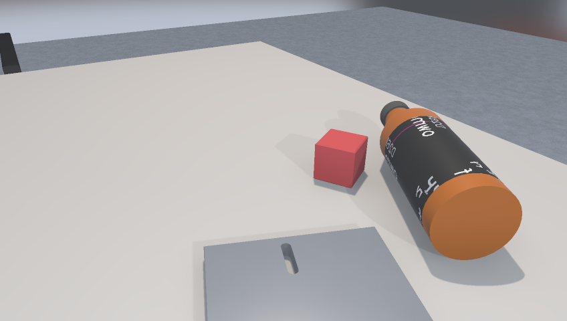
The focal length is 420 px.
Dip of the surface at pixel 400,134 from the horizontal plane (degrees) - 50 deg
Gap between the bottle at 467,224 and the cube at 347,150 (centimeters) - 1.2cm
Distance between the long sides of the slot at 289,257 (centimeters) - 0.7cm
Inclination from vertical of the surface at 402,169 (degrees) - 10 deg
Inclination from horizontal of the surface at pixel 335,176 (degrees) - 90 deg
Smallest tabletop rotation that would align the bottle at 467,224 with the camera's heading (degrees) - 3 deg
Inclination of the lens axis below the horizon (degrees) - 29 deg
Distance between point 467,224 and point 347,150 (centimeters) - 11.1cm
